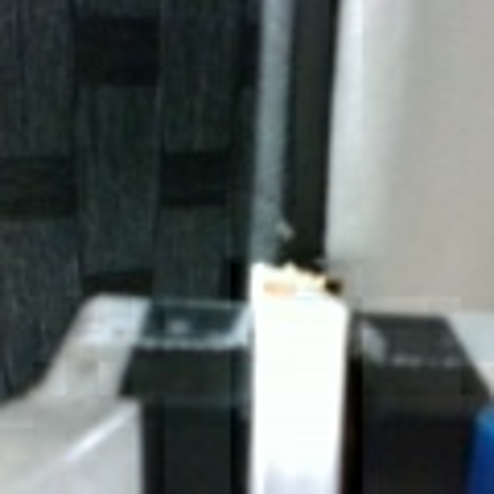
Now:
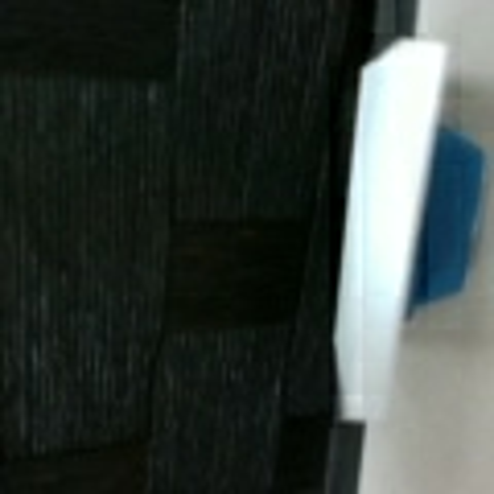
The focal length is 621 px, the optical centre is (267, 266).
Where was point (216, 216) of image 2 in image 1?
[16, 153]
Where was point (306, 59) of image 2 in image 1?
[55, 68]
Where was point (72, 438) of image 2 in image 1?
out of view
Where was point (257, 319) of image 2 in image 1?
[54, 212]
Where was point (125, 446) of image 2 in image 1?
out of view
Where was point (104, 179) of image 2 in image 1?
out of view
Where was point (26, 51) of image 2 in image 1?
out of view
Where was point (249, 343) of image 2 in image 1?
[51, 227]
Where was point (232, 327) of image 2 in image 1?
[39, 217]
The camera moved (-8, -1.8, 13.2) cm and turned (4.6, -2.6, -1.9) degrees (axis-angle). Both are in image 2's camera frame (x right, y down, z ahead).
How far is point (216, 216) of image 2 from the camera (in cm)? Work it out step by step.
Same point in image 1: (16, 153)
Lens distortion: small
Without the rotation = (16, 153) rotated by (-4.6, 2.6, 1.9) degrees = (54, 198)
Disparity in x = 54 - 216 = -162 px
Pixels from centre = 54 - 267 = -213 px
Depth = (focal length * move right - pixels from centre * move ahead) / disparity = (621 * (-8) - (-213) * 13.2) / (-162) = (-4968 - (-2811.6)) / (-162) = -2156.4 / (-162) = 13.3 cm
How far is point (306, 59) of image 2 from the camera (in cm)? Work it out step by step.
Same point in image 1: (55, 68)
Lens distortion: small
Without the rotation = (55, 68) rotated by (-4.6, 2.6, 1.9) degrees = (96, 118)
Disparity in x = 96 - 306 = -210 px
Pixels from centre = 96 - 267 = -171 px
Depth = (focal length * move right - pixels from centre * move ahead) / disparity = (621 * (-8) - (-171) * 13.2) / (-210) = (-4968 - (-2257.2)) / (-210) = -2710.8 / (-210) = 12.9 cm
